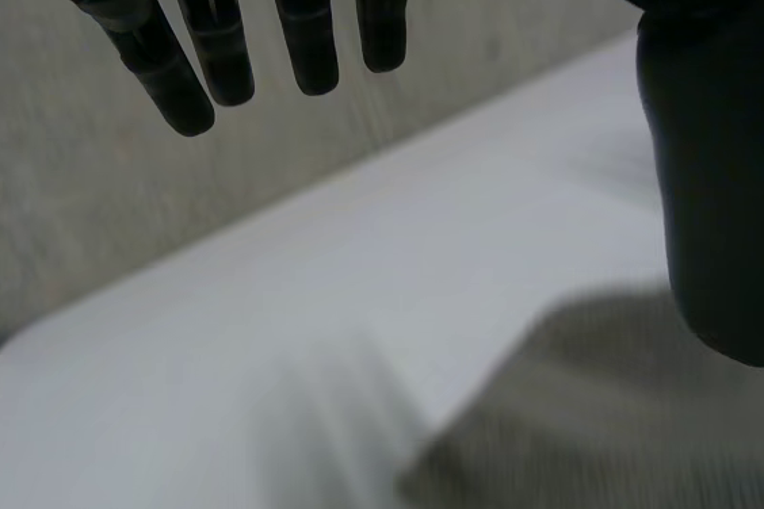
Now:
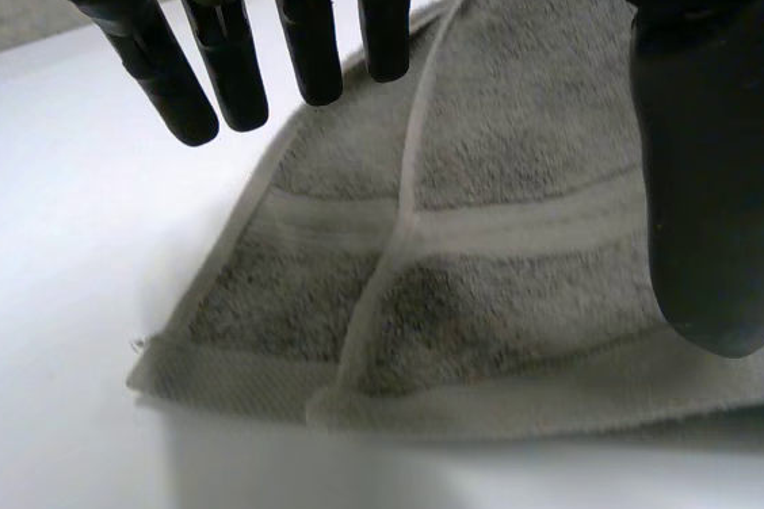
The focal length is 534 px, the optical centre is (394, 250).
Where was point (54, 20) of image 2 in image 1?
[236, 204]
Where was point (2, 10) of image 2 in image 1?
[198, 203]
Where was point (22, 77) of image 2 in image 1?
[223, 268]
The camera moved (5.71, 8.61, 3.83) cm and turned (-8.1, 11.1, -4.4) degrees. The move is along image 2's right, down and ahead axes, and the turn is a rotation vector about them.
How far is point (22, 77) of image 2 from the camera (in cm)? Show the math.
Match in image 1: (223, 268)
Lens distortion: small
Corrected for the turn = (223, 268) rotated by (8.1, -11.1, 4.4) degrees = (100, 172)
Disparity in y = 172 − 77 = 95 px
Pixels from centre = 172 − 250 = -78 px
Depth = (focal length × move down − pixels from centre × move ahead) ÷ disparity = (534 × 8.61 − (-78) × 3.83) ÷ 95 = (4597.74 − (-298.74)) ÷ 95 = 4896.48 ÷ 95 = 51.5 cm
